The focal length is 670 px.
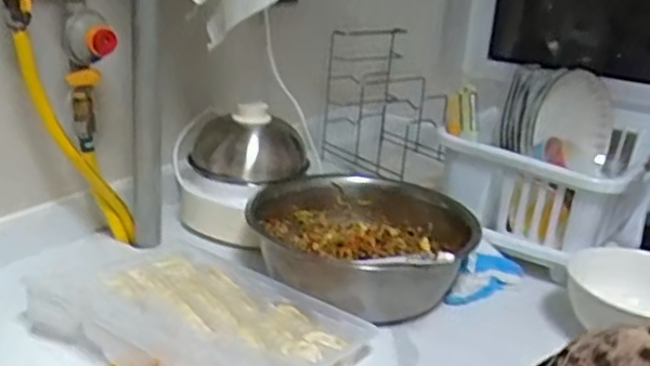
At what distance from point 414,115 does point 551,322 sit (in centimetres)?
52.3

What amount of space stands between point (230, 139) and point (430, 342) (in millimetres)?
341

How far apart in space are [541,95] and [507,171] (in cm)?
35.9

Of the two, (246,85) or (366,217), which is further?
(246,85)

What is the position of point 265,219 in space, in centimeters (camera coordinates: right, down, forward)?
(-7.3, 4.5, 82.6)

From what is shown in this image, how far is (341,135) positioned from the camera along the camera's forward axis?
124.6 cm

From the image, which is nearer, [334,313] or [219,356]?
[219,356]

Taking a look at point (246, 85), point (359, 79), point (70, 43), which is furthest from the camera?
point (359, 79)

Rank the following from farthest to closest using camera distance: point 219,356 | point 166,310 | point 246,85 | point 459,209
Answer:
1. point 246,85
2. point 459,209
3. point 166,310
4. point 219,356

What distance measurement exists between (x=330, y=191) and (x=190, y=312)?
0.297 metres

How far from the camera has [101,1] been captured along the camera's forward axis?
76.8cm

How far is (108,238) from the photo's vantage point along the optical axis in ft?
2.803

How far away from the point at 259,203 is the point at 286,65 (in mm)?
576

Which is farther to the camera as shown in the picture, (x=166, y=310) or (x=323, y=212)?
(x=323, y=212)

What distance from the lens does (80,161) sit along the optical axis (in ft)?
2.503

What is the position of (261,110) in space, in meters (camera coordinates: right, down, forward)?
(-0.084, -0.096, 0.888)

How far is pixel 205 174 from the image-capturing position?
0.859m

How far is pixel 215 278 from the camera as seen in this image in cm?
72.9

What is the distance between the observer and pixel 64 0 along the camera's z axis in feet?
2.342

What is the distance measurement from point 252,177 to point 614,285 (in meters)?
0.451

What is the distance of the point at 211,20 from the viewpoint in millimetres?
746

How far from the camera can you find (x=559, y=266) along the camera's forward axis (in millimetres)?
844

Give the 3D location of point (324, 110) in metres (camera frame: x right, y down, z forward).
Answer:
(-0.001, -0.131, 1.216)
